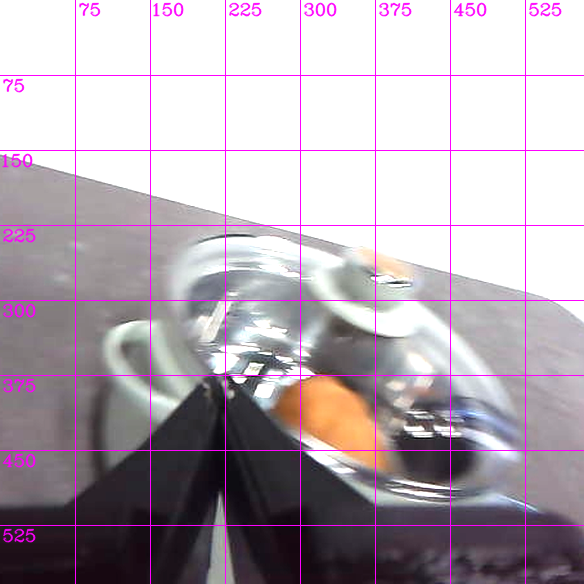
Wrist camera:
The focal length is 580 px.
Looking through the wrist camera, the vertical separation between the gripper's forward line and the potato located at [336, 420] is 14cm down.
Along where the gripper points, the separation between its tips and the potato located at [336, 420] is 19cm.
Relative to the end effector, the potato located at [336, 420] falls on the right.
